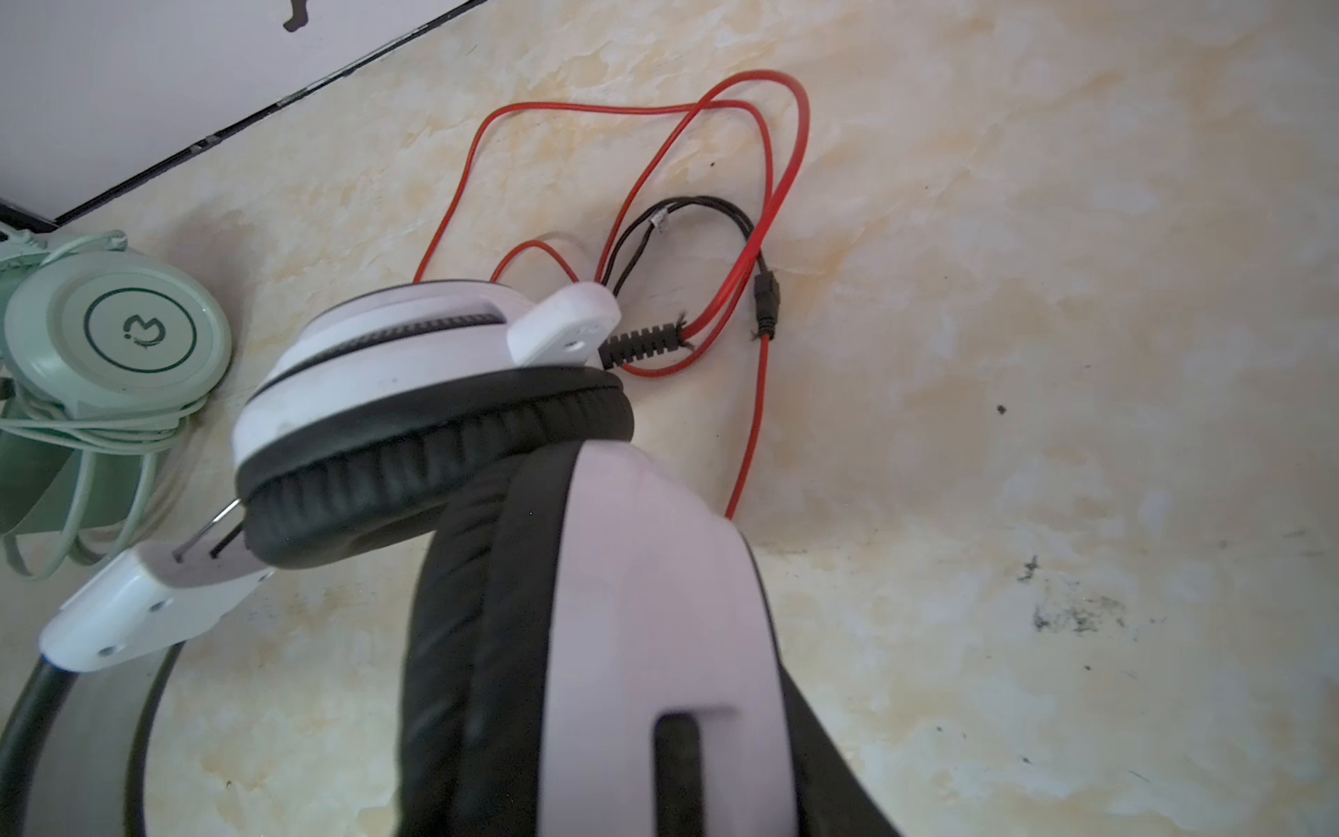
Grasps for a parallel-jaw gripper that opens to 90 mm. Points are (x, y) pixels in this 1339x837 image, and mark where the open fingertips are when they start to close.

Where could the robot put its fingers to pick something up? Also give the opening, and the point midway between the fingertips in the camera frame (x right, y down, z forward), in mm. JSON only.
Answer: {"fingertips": [[724, 273], [771, 317]], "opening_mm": 32, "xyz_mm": [45, -44, 215]}

